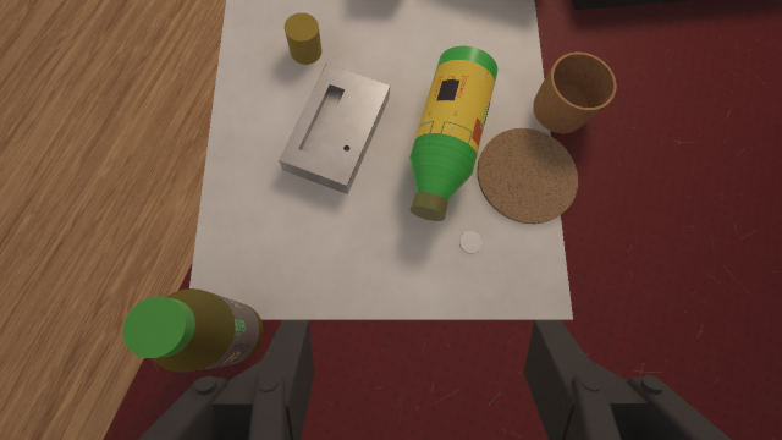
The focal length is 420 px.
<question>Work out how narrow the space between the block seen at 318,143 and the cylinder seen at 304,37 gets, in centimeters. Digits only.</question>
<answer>2</answer>
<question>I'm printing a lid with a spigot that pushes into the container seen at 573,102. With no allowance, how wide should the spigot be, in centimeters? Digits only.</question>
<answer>5</answer>
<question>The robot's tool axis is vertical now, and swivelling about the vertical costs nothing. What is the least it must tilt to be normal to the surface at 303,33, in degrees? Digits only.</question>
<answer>1</answer>
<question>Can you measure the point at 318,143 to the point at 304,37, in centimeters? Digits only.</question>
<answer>10</answer>
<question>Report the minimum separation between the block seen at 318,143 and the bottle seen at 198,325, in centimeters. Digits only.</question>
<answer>12</answer>
